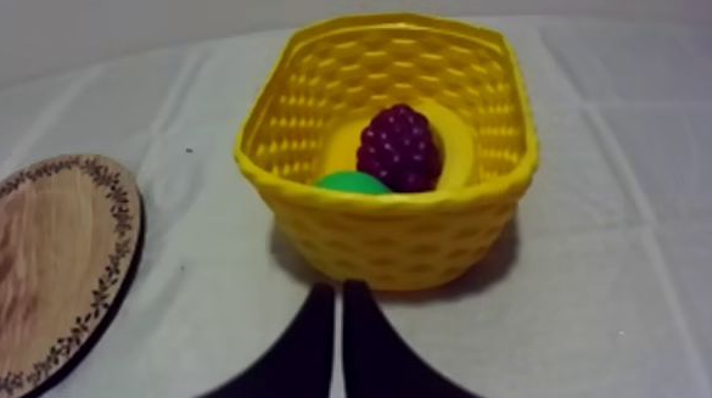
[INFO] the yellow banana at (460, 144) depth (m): 0.365
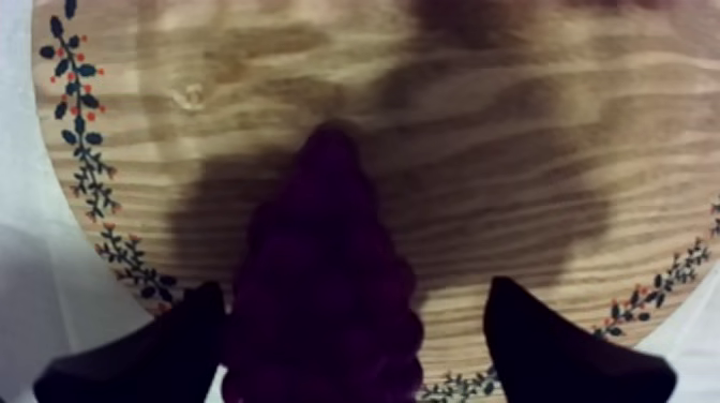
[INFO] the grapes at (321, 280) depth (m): 0.100
